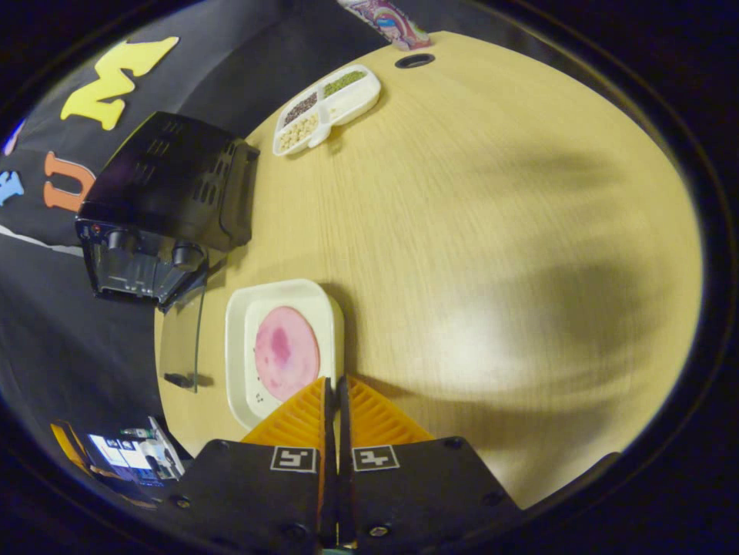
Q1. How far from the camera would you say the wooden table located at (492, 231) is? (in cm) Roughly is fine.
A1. 13

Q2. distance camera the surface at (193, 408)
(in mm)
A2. 324

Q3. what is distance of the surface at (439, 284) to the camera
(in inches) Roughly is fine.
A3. 6

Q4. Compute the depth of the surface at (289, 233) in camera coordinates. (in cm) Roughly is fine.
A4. 23

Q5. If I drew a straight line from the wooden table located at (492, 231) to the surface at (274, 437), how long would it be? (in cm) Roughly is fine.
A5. 16

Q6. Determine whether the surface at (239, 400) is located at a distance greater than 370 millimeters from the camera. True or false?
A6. false

